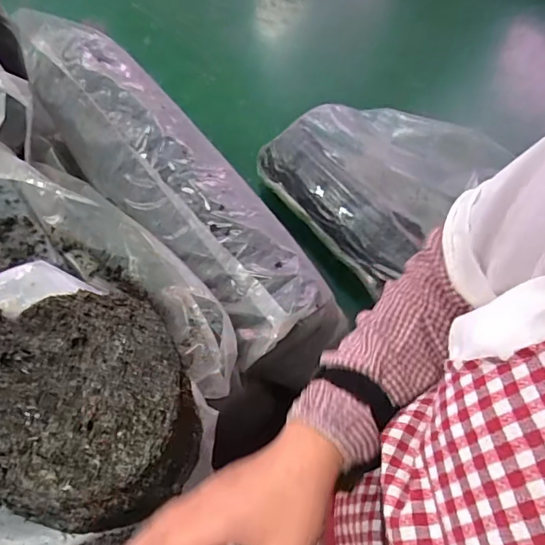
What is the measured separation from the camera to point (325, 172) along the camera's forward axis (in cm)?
151.5

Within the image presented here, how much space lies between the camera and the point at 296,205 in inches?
60.16

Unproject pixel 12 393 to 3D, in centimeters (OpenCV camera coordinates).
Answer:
(-24.1, 11.2, 42.4)

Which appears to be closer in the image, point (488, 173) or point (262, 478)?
point (262, 478)

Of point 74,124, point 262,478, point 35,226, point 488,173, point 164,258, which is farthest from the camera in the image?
point 488,173

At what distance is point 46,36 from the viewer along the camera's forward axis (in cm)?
87.4

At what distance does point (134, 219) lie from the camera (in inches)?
30.70

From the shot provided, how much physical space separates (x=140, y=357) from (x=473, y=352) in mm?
296

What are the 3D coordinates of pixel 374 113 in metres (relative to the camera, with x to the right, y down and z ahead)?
(0.329, -0.514, 1.661)

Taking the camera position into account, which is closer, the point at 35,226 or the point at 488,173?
the point at 35,226

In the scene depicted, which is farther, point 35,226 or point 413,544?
point 35,226

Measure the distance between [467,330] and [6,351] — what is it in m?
0.401

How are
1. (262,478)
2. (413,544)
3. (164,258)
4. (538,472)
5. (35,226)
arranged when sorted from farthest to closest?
1. (35,226)
2. (164,258)
3. (262,478)
4. (413,544)
5. (538,472)

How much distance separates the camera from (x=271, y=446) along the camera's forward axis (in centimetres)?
34.8

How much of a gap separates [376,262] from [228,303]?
0.835 meters

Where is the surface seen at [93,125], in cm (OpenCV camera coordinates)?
(-30.7, -24.9, 83.0)

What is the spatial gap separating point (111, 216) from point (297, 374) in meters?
0.416

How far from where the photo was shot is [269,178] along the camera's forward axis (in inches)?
61.63

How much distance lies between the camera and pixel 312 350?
78.9 cm

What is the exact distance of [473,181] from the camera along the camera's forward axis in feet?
4.582

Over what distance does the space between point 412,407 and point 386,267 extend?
110.3cm

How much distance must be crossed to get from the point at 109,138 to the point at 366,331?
61.0 centimetres

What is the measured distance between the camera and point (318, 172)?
151.6 centimetres
